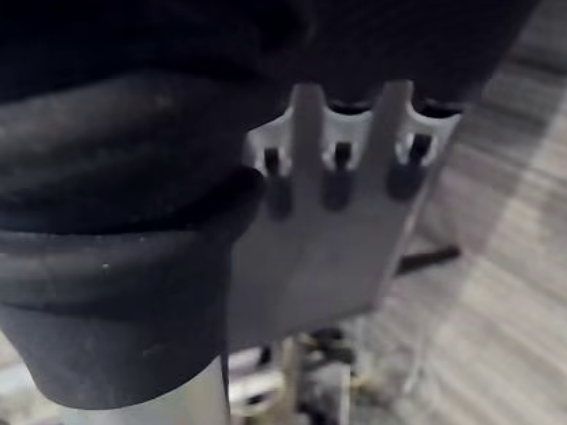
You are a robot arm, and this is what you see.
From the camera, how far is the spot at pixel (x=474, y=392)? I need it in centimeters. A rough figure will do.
Somewhere near 75 cm.
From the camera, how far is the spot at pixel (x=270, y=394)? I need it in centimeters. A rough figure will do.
Somewhere near 121 cm.
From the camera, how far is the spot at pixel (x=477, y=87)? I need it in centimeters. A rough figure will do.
Somewhere near 10 cm.
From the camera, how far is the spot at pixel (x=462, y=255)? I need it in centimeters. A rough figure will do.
Somewhere near 75 cm.
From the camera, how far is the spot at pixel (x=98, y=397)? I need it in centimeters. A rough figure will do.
Somewhere near 8 cm.
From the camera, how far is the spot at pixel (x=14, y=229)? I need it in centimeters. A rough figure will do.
Somewhere near 6 cm.
